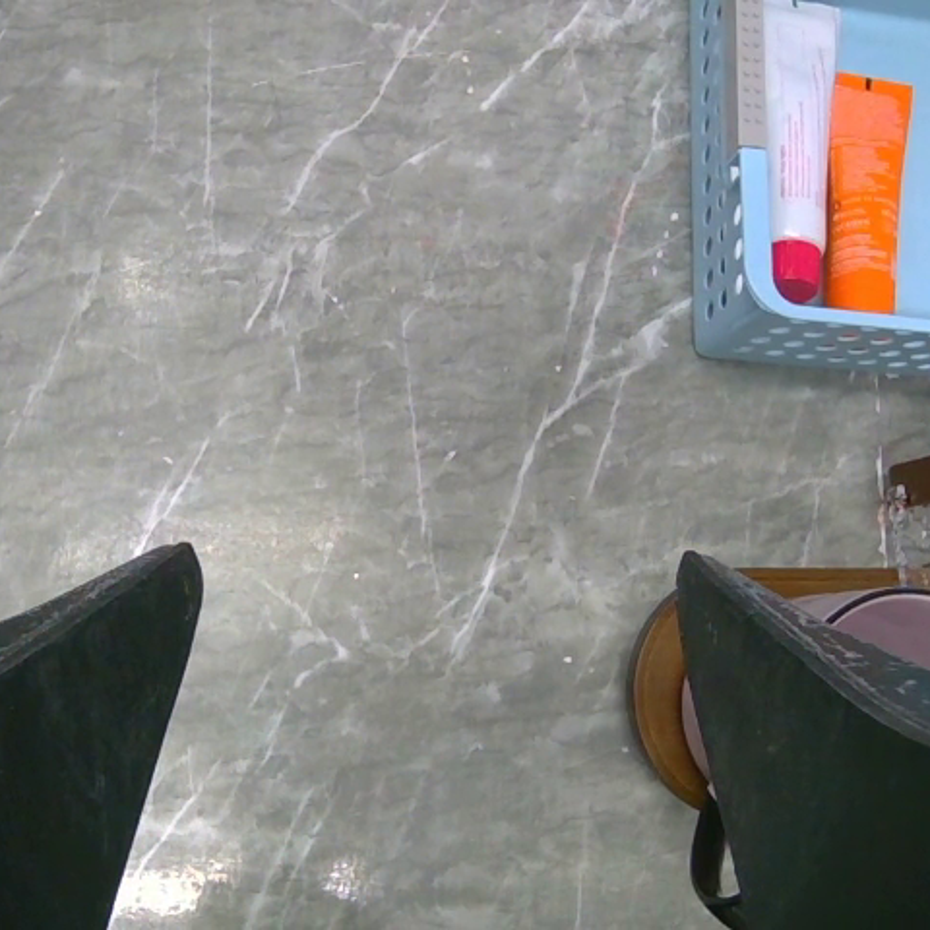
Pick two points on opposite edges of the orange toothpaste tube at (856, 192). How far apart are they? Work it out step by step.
Actual size: about 3.3 cm
Opposite edges: (827, 190), (900, 196)
Apparent size = sqrt((900 - 827)^2 + (196 - 190)^2) = 73 px
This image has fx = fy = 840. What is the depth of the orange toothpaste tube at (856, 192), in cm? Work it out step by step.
Depth = focal length * actual size / apparent size = 840 * 3.3 / 73 = 38.0 cm
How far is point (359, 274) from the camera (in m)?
0.364
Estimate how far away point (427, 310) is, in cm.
36.6
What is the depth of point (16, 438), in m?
0.331
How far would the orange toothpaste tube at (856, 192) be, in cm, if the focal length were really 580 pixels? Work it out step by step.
Depth = focal length * actual size / apparent size = 580 * 3.3 / 73 = 26.2 cm
